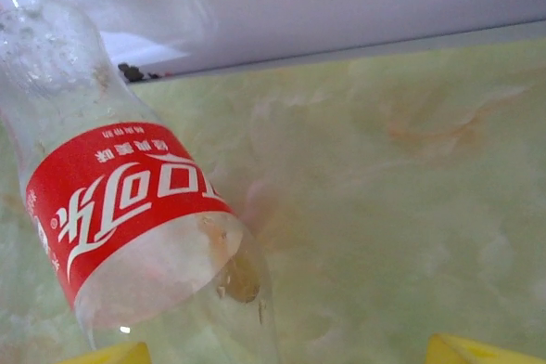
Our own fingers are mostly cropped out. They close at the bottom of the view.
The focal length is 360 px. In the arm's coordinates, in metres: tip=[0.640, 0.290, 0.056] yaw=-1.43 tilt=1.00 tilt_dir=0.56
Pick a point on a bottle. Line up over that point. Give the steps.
Bottle: at (158, 264)
Where the gripper would land: (340, 360)
Offset right in the image ≈ -0.028 m
Offset up in the image ≈ 0.024 m
Image right, in the arm's axes = (cos(yaw), sin(yaw)) = (cos(-1.43), sin(-1.43)) = (0.140, -0.990)
Image up, in the arm's axes = (-sin(yaw), cos(yaw)) = (0.990, 0.140)
Move = offset right × image right + offset up × image up = -0.028 × (0.140, -0.990) + 0.024 × (0.990, 0.140) = (0.020, 0.031) m
New position = tip + move = (0.640, 0.290) + (0.020, 0.031) = (0.660, 0.321) m
Length of the move = √(0.020² + 0.031²) = 0.037 m
Already lined up (within 0.02 m)? 0.037 ≥ 0.02, so no
